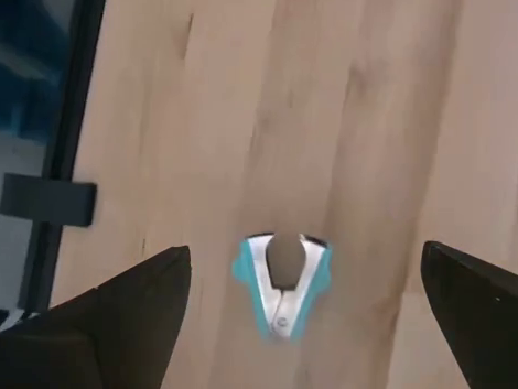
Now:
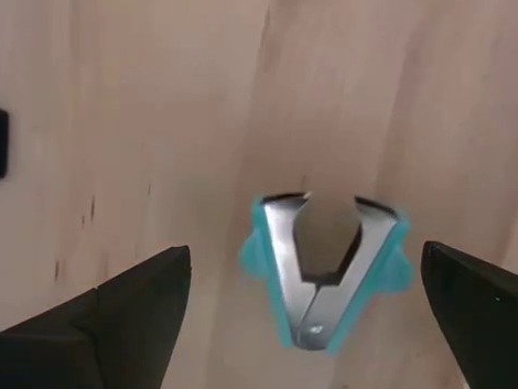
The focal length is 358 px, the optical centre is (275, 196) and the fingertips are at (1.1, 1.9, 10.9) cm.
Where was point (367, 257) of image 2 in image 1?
[310, 272]
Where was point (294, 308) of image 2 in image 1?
[268, 306]
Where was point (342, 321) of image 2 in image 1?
[299, 315]
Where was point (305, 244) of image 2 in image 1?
[275, 267]
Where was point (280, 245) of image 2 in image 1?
[258, 263]
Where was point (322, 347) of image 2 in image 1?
[287, 336]
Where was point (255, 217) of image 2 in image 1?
[242, 246]
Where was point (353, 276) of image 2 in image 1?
[303, 284]
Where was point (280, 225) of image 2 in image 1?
[257, 251]
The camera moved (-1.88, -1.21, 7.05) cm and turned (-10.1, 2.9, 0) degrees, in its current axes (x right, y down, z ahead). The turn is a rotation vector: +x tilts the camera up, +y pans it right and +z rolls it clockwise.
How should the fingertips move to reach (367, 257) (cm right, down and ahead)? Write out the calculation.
Match in image 1: (310, 272)
Lens distortion: small
Without the rotation = (310, 272) rotated by (10.1, -2.9, 0) degrees = (291, 208)
Parallax in x = 291 - 367 = -76 px
Pixels from centre = 291 - 275 = 16 px
Depth = (focal length · move right - pixels from centre · move ahead) / parallax = (358 · (-1.88) - 16 · 7.05) / (-76) = (-673.04 - 112.8) / (-76) = -785.84 / (-76) = 10.3 cm
Right of the camera = (x - centre x) · depth / focal length = (367 - 275) · 10.3 / 358 = 2.6 cm
Down from the camera = (y - centre y) · depth / focal length = (257 - 196) · 10.3 / 358 = 1.8 cm
From the fingertips = (right, down, depth) - fingertips = (2.6, 1.8, 10.3) - (1.1, 1.9, 10.9) = (1.5, -0.1, -0.6) cm
Would closing now pinch that exact spot? yes
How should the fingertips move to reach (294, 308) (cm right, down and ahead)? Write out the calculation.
Match in image 1: (268, 306)
Lens distortion: small
Without the rotation = (268, 306) rotated by (10.1, -2.9, 0) degrees = (250, 240)
Parallax in y = 240 - 308 = -68 px
Pixels from centre = 240 - 196 = 44 px
Depth = (focal length · move down - pixels from centre · move ahead) / parallax = (358 · (-1.21) - 44 · 7.05) / (-68) = (-433.18 - 310.2) / (-68) = -743.38 / (-68) = 10.9 cm
Right of the camera = (x - centre x) · depth / focal length = (294 - 275) · 10.9 / 358 = 0.6 cm
Down from the camera = (y - centre y) · depth / focal length = (308 - 196) · 10.9 / 358 = 3.4 cm
From the fingertips = (right, down, depth) - fingertips = (0.6, 3.4, 10.9) - (1.1, 1.9, 10.9) = (-0.5, 1.5, 0.0) cm
Would closing now pinch that exact spot? maybe
